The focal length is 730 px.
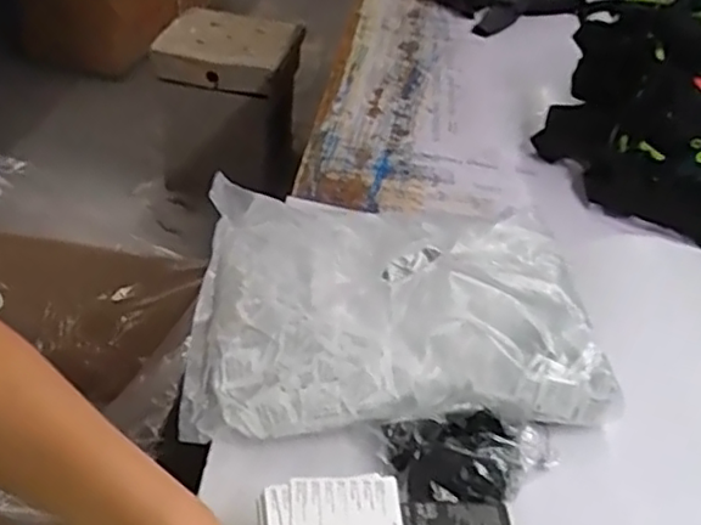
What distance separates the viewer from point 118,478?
0.342 meters

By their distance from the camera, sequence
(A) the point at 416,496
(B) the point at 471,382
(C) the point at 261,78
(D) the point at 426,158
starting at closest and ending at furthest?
(A) the point at 416,496
(B) the point at 471,382
(D) the point at 426,158
(C) the point at 261,78

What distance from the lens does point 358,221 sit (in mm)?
969

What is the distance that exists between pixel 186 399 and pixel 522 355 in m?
0.346

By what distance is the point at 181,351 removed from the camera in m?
1.040

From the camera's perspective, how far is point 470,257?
908mm

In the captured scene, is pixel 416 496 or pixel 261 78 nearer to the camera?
pixel 416 496

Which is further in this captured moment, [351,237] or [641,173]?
[641,173]

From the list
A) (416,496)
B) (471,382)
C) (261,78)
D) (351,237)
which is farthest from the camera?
(261,78)

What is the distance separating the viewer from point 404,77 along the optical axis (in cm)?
151.9

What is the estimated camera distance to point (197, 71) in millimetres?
2294

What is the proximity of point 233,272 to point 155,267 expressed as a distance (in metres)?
0.324

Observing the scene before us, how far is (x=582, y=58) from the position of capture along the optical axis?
4.561ft

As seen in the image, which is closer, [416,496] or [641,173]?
[416,496]

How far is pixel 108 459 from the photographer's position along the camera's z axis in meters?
0.348

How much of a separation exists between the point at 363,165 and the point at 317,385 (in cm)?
55.5

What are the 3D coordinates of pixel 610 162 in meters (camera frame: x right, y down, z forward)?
(0.435, -0.168, 1.215)

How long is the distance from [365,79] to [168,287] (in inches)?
24.41

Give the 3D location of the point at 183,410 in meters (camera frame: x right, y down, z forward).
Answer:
(-0.169, 0.149, 0.732)

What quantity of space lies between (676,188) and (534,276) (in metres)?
0.419

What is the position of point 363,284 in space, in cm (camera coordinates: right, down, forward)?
(1.4, 2.5, 79.4)

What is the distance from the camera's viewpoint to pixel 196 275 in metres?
1.143

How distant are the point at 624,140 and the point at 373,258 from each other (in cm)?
63.7
